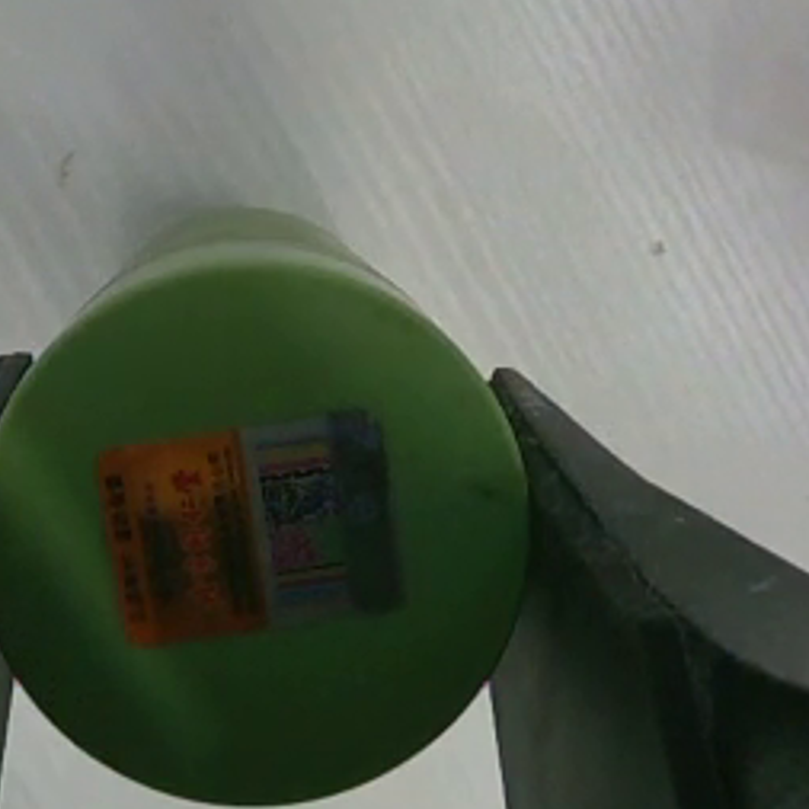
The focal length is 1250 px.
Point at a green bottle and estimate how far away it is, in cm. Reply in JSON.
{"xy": [251, 503], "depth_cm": 10.8}
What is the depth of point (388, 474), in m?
0.107
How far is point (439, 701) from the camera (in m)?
0.110
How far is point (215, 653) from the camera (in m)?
0.109
